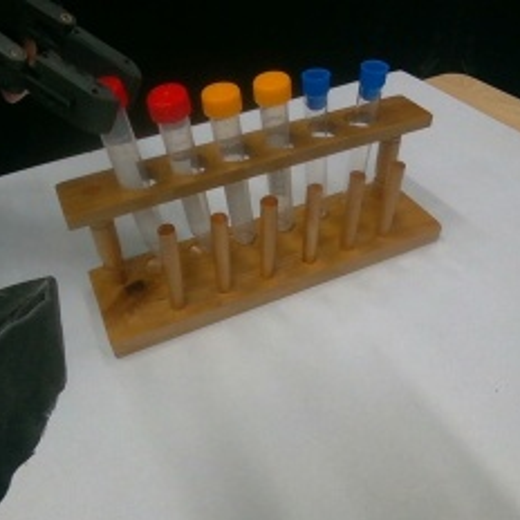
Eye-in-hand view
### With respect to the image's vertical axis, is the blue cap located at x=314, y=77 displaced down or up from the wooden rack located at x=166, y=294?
Up

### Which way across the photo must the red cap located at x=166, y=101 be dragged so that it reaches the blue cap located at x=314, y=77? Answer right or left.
Right

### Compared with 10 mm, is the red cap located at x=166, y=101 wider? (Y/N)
Y

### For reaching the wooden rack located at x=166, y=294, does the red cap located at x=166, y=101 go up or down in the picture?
Down

